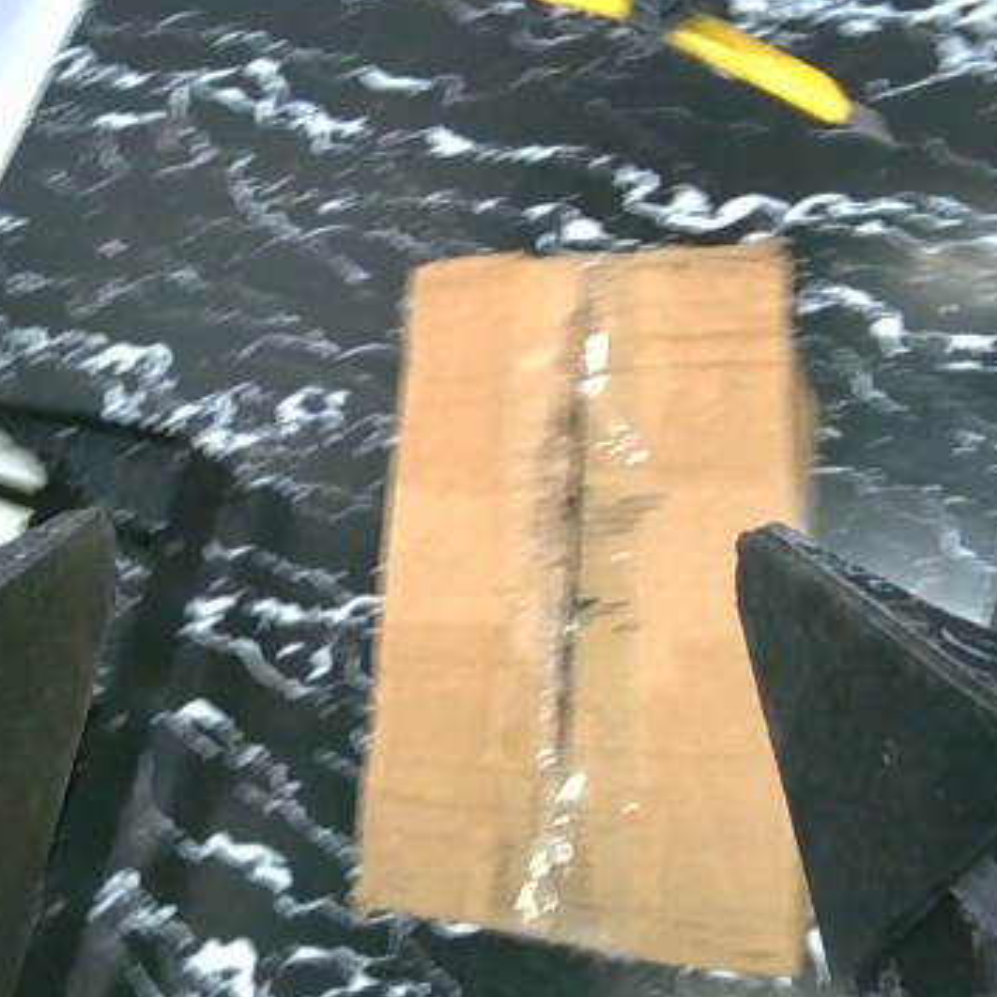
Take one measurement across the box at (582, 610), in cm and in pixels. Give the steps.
Physical span: about 24.1 cm
Endpoints: (581, 943), (585, 259)
Span in pixels = sqrt((585 - 581)^2 + (943 - 259)^2) = 684 px
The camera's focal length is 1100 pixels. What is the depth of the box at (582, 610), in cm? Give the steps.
Distance = focal length * physical span / span in pixels = 1100 * 24.1 / 684 = 38.8 cm
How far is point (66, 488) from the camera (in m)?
0.700
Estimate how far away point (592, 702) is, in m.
0.373
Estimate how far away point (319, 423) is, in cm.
65.3
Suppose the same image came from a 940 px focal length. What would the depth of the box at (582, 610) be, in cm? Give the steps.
Distance = focal length * physical span / span in pixels = 940 * 24.1 / 684 = 33.1 cm
